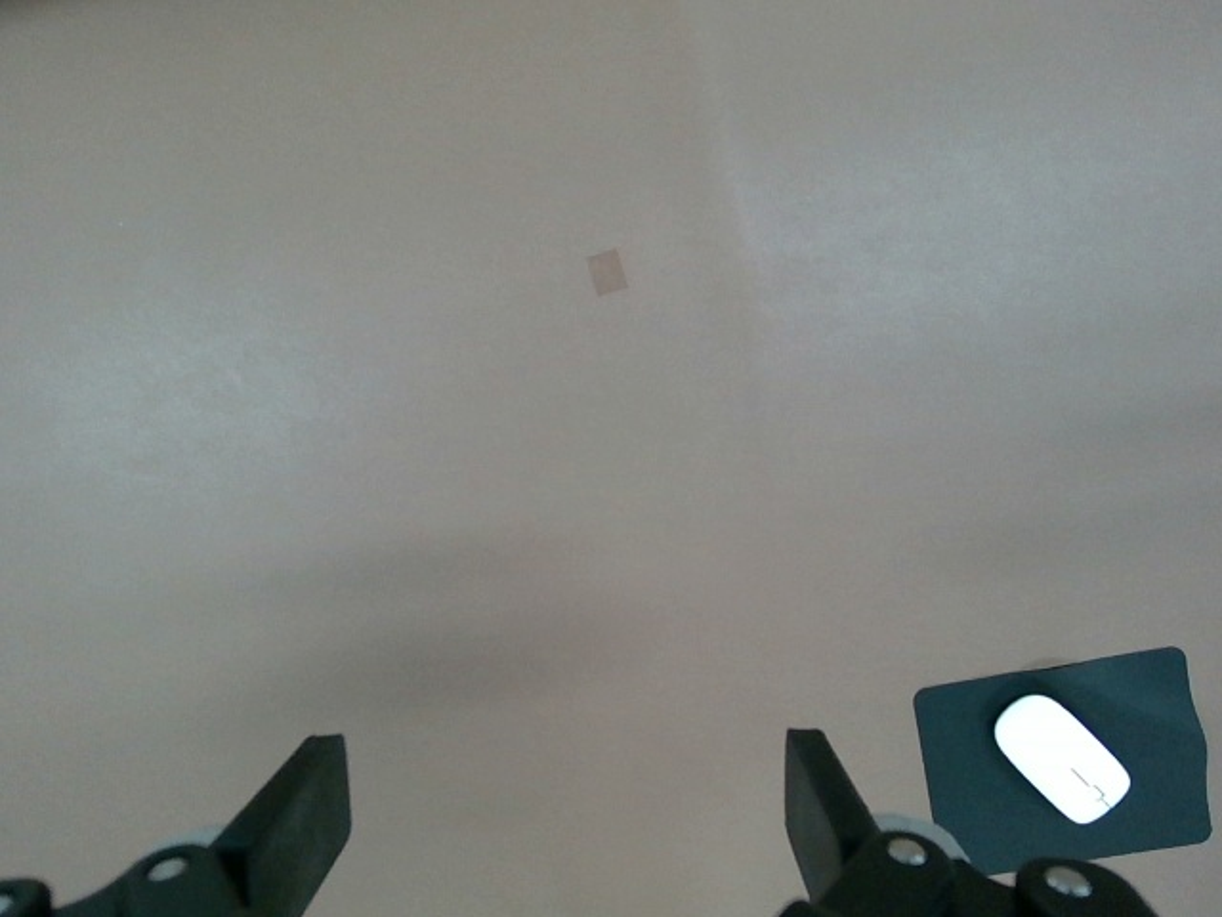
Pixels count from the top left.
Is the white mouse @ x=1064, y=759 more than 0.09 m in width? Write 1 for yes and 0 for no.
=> 0
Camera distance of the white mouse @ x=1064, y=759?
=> ~547 mm.
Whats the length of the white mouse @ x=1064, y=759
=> ~110 mm.
